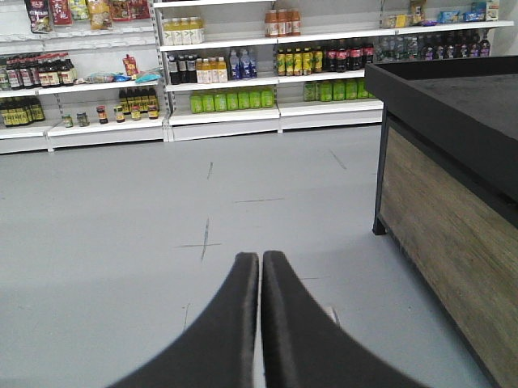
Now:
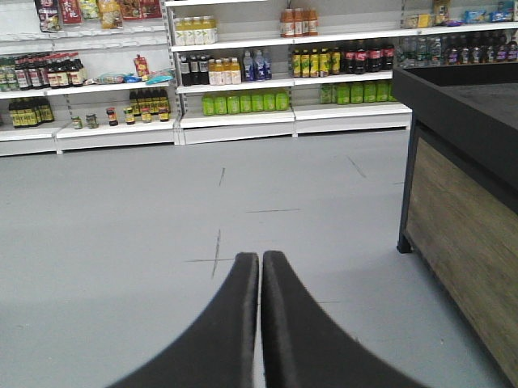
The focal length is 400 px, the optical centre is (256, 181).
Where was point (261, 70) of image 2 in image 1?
[246, 69]
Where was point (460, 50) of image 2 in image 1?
[435, 49]
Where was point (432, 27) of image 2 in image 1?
[409, 26]
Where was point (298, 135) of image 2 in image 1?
[283, 131]
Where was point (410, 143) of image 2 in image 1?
[382, 133]
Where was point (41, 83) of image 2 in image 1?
[32, 83]
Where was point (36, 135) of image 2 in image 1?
[28, 133]
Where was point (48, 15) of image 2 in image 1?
[38, 17]
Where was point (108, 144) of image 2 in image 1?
[98, 141]
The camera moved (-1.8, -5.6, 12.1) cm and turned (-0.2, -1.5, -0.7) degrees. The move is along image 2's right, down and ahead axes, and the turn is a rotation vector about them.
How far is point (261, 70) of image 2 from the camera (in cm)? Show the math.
Same point in image 1: (246, 69)
Lens distortion: small
With the camera's turn undone = (246, 69) rotated by (0.2, 1.5, 0.7) degrees = (258, 67)
Shift in x = 258 - 261 = -3 px, too small to triangulate
Estimated depth ≈ 309.5 cm
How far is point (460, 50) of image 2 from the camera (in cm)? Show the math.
Same point in image 1: (435, 49)
Lens distortion: small
With the camera's turn undone = (435, 49) rotated by (0.2, 1.5, 0.7) degrees = (450, 48)
Shift in x = 450 - 460 = -10 px
Pixels from centre = 450 - 256 = 194 px
Depth = (focal length * move right - pixels from centre * move ahead) / shift = (400 * (-1.8) - 194 * 12.1) / (-10) = (-720 - 2347.4) / (-10) = -3067.4 / (-10) = 306.7 cm
